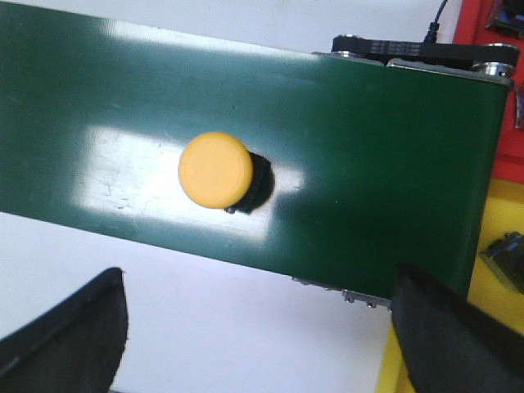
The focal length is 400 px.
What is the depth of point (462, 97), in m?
0.26
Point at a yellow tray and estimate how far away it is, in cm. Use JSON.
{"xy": [503, 303], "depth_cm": 31.9}
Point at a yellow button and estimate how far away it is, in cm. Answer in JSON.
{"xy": [215, 167], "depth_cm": 20.0}
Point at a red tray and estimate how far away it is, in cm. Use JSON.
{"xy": [470, 32], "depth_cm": 29.3}
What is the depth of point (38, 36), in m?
0.29
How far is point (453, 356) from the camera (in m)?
0.09
